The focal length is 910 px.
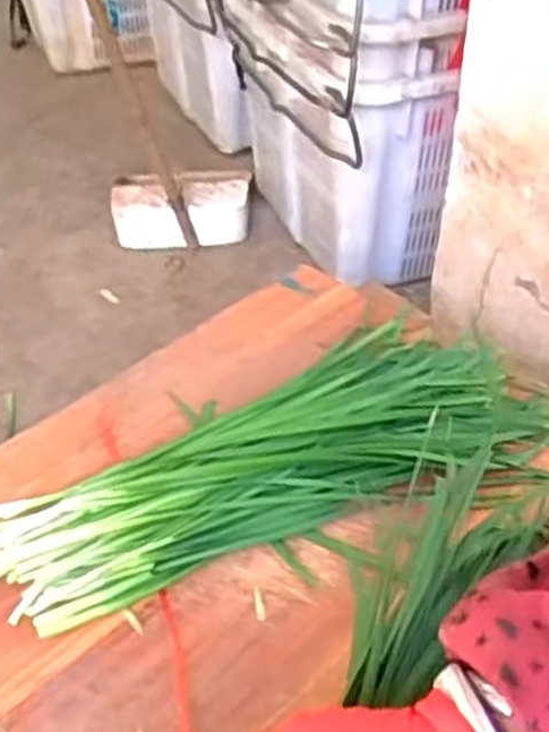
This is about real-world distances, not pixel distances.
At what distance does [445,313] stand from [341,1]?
1.393 feet

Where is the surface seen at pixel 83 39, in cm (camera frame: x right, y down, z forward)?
(-36.8, -61.9, 184.4)

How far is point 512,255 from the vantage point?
3.706 ft

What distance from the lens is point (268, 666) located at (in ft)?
1.996

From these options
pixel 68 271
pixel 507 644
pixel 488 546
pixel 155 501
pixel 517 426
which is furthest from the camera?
pixel 68 271

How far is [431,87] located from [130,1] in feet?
2.784

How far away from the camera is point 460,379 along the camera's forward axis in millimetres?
785

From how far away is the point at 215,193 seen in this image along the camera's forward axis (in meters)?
1.462

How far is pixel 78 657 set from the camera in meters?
0.617

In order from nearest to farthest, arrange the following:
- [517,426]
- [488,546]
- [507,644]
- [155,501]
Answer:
1. [507,644]
2. [488,546]
3. [155,501]
4. [517,426]

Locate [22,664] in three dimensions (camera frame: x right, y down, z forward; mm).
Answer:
(-175, 206, 607)

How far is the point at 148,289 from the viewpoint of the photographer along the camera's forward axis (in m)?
1.410

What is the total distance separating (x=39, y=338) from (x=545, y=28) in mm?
765

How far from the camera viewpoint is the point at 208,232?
1.460 metres

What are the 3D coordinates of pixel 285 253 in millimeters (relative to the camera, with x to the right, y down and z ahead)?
(18, -176, 1493)

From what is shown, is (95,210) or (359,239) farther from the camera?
(95,210)

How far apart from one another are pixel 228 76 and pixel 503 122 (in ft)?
1.937

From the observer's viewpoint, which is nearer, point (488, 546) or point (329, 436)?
point (488, 546)

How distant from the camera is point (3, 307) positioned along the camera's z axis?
136.8 cm

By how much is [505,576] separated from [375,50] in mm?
867

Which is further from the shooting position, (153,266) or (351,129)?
(153,266)

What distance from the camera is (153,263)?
1.461 m

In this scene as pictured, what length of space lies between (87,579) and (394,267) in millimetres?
820
